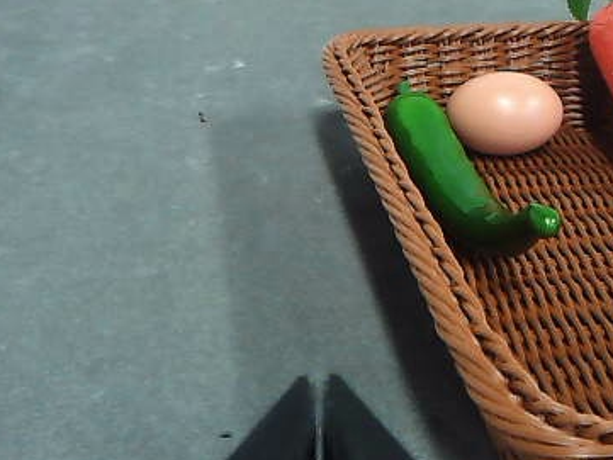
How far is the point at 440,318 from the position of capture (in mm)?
226

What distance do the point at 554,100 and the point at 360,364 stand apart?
0.186 meters

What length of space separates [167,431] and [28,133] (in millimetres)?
247

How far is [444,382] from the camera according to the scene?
289mm

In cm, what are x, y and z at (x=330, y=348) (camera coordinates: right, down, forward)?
(0.9, 4.7, 30.4)

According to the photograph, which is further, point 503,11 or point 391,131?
point 503,11

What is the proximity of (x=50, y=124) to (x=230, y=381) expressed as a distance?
0.240 m

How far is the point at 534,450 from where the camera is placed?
0.190 metres

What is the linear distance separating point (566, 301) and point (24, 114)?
0.332 m

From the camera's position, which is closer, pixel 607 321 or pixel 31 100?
pixel 607 321

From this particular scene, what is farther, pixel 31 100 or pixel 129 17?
pixel 129 17

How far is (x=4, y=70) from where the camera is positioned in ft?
1.724

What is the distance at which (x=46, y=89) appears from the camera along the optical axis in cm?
50.0

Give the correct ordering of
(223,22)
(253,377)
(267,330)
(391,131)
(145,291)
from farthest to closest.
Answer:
(223,22)
(391,131)
(145,291)
(267,330)
(253,377)

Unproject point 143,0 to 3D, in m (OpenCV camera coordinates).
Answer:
(-0.138, -0.194, 0.651)

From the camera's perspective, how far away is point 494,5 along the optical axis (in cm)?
65.0

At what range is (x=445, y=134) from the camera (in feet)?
1.198

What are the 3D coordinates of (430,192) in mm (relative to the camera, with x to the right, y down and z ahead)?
(55, -17, 341)

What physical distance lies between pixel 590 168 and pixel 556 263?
0.296 feet

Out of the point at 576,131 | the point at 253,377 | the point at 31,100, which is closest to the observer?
the point at 253,377

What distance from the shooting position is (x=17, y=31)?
58.5 cm

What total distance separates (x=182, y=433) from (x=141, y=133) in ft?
0.750

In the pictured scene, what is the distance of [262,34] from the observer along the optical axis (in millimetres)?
588
